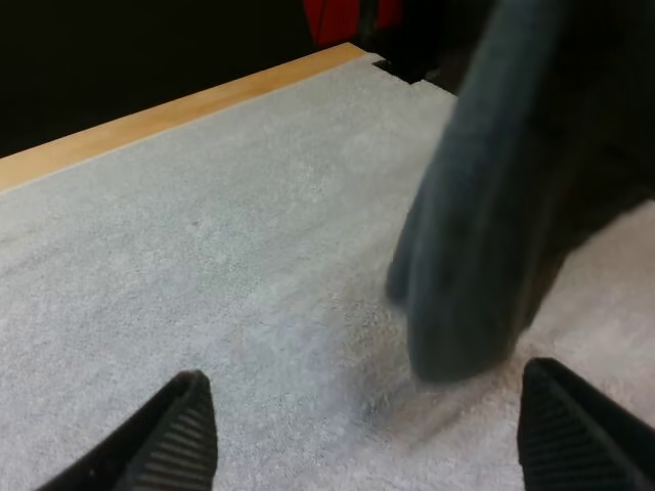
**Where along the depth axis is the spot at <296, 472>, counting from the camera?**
0.406 m.

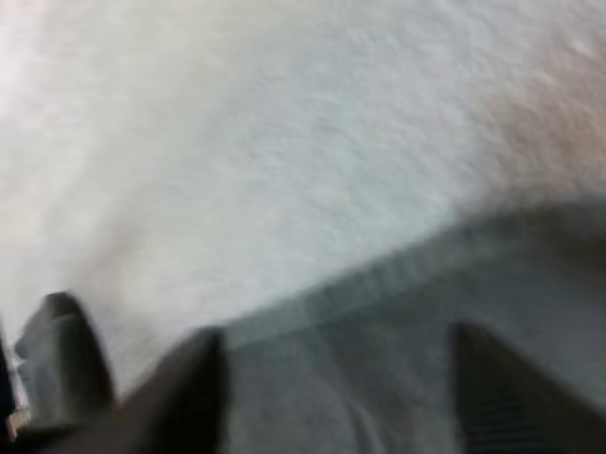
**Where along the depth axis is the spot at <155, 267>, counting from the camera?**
0.381 m.

